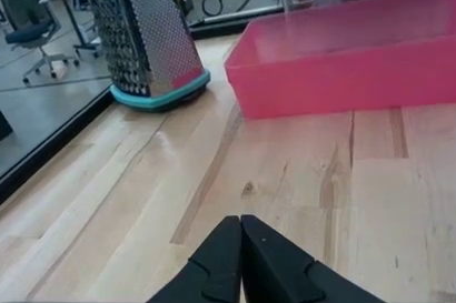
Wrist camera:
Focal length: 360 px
Input: what's the side-to-side gap from the fingers to the pink tray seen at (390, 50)
(in cm) Answer in JSON. Use signs: + is right.
Output: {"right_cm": 15.3}
Input: quick one: wrist camera frame, up or down for the fingers to point at the pink tray
Answer in JSON.
Output: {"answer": "up"}
Input: how far is the pink tray in front of gripper along the direction its pointing
(in cm) Answer in JSON.
Output: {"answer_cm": 24.1}
